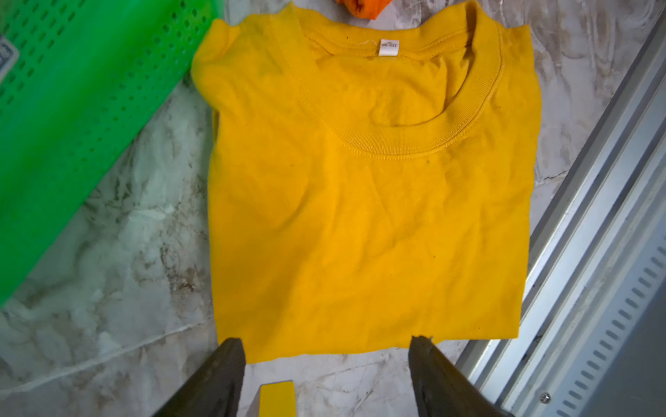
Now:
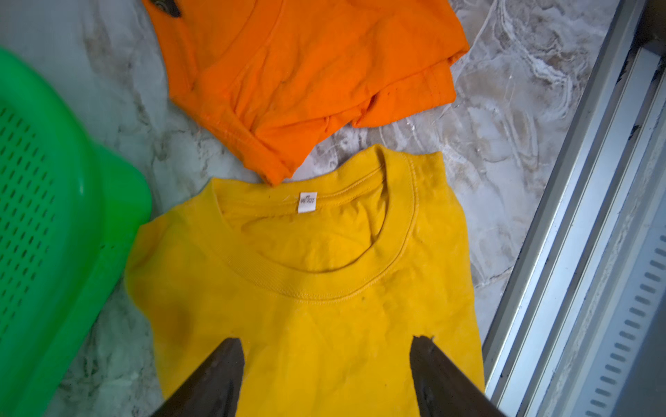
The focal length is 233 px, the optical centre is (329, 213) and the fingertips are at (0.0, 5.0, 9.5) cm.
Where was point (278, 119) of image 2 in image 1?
out of view
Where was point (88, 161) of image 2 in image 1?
out of view
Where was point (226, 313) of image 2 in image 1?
[290, 141]
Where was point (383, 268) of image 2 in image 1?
[453, 134]
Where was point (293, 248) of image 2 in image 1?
[363, 97]
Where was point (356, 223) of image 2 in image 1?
[435, 79]
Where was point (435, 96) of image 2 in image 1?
out of view
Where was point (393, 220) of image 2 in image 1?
[474, 79]
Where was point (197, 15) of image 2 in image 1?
out of view
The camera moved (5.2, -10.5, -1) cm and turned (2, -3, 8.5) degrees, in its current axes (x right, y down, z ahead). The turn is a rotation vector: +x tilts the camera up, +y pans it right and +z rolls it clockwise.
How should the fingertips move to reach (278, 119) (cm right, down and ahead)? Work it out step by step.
Same point in image 1: out of view, so can't triangulate
Depth ≈ 16.2 cm
Right of the camera ≈ -3.6 cm
Down from the camera ≈ -6.1 cm
From the fingertips = (right, down, depth) − fingertips = (-3.6, -6.1, 16.2) − (0.0, 5.0, 9.5) = (-3.6, -11.1, 6.7) cm
Between the fingers? no
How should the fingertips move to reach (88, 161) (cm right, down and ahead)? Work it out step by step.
Same point in image 1: out of view, so can't triangulate
Depth ≈ 10.4 cm
Right of the camera = (x − centre x) × depth / focal length = (88 − 329) × 10.4 / 233 = -10.8 cm
Down from the camera = (y − centre y) × depth / focal length = (161 − 213) × 10.4 / 233 = -2.3 cm
From the fingertips = (right, down, depth) − fingertips = (-10.8, -2.3, 10.4) − (0.0, 5.0, 9.5) = (-10.8, -7.3, 0.9) cm
Between the fingers? no
